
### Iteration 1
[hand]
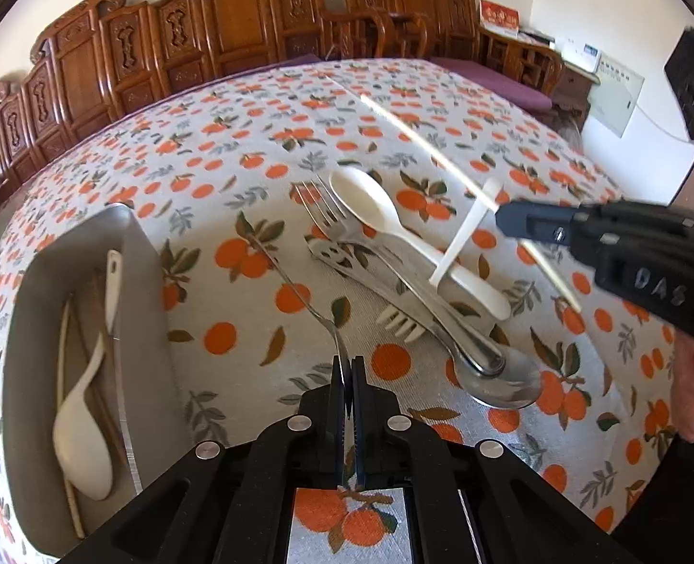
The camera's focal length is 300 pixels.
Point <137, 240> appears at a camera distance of 15 cm.
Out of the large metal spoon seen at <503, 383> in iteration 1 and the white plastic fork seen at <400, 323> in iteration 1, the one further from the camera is the white plastic fork.

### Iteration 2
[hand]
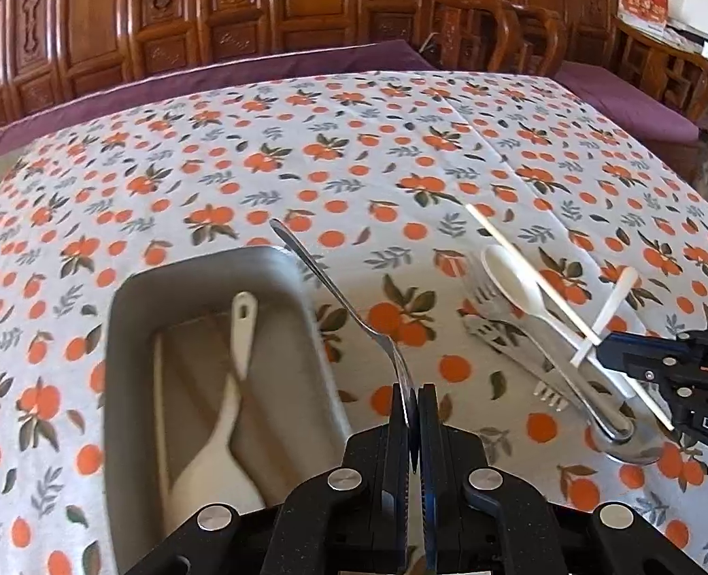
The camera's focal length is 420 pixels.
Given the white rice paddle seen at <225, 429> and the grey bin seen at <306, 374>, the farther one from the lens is the grey bin.
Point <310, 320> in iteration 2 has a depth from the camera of 24 cm.
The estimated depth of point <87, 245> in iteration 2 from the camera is 35 cm.
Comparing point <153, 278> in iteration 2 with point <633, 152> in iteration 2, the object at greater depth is point <633, 152> in iteration 2.
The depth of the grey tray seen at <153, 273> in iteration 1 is 16 cm.
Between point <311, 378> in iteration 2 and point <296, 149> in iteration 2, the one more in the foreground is point <311, 378> in iteration 2.
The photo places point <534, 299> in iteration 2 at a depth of 29 cm.
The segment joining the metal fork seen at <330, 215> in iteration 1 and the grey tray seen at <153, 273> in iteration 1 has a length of 13 cm.
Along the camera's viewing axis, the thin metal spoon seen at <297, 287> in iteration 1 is 18 cm out.
